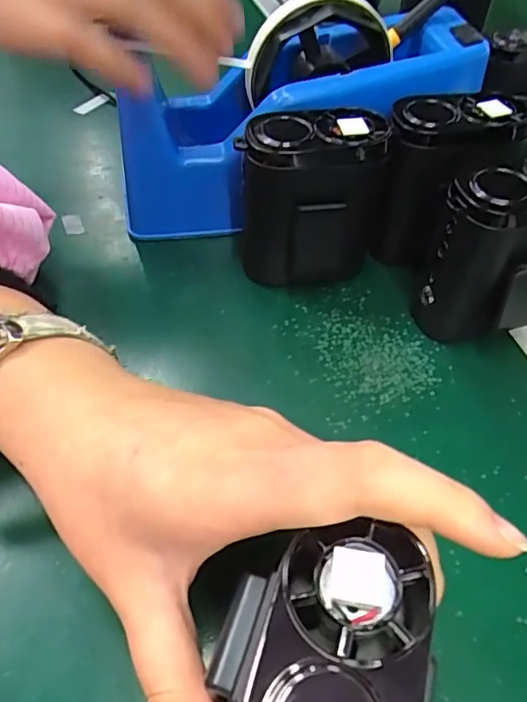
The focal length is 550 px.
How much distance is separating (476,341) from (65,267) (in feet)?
0.734

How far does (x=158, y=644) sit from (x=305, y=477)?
63 millimetres

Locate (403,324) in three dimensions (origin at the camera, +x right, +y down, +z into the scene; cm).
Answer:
(7.3, -1.4, 28.7)

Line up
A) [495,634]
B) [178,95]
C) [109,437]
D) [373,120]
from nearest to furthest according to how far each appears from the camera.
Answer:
[109,437]
[495,634]
[373,120]
[178,95]

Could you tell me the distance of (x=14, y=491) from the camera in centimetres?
22.5

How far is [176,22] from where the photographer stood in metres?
0.256

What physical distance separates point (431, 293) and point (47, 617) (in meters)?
0.215

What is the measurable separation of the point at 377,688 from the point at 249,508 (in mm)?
46

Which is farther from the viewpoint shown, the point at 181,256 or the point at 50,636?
the point at 181,256

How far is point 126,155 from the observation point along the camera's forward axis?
292 mm

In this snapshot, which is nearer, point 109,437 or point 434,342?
point 109,437

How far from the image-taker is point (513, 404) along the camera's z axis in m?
0.260

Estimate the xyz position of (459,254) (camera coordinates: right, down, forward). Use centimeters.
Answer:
(8.6, -4.2, 24.2)

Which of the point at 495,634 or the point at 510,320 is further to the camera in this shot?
the point at 510,320

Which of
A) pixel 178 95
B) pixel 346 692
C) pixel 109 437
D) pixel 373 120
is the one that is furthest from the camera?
pixel 178 95

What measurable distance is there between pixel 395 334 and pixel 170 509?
17.6cm

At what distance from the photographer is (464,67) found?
29.0 cm

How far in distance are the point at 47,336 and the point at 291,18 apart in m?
0.200

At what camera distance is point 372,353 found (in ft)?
0.900

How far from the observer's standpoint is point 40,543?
0.215 metres

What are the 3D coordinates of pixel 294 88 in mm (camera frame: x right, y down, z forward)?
(16, -134, 282)

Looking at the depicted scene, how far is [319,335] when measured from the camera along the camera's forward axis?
0.281 metres

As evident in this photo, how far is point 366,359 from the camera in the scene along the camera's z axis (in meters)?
0.272
